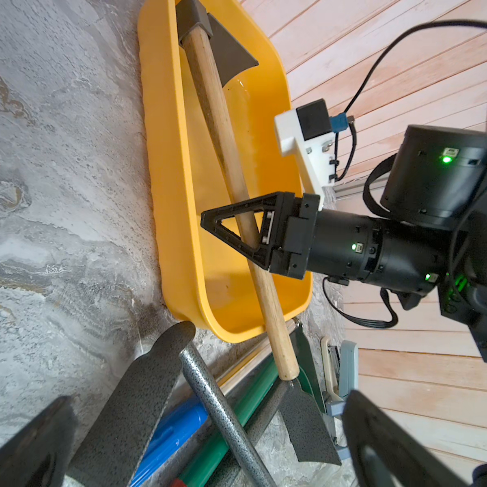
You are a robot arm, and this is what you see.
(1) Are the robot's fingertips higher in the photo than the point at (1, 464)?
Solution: Yes
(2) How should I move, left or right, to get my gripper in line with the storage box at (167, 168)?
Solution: Left
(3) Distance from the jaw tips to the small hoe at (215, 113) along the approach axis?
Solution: 22.2 centimetres
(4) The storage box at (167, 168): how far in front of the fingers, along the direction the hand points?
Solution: 18.9 centimetres
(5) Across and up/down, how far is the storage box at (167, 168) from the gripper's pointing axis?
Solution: 3.6 centimetres to the left / 3.8 centimetres up
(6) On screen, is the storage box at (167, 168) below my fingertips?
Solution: No
